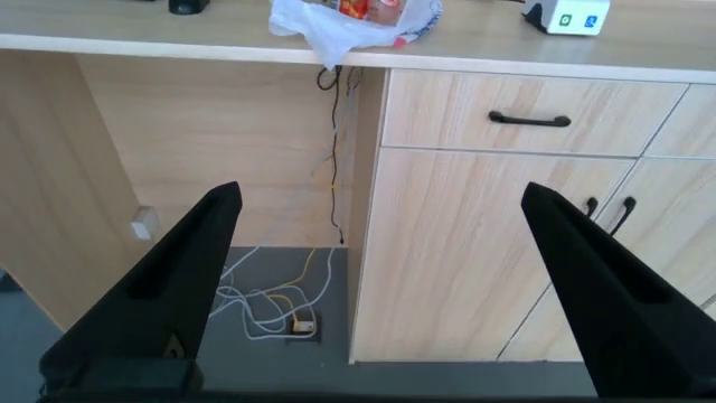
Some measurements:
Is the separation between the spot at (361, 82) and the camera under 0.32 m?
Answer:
No
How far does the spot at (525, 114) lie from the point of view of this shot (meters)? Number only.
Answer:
0.559
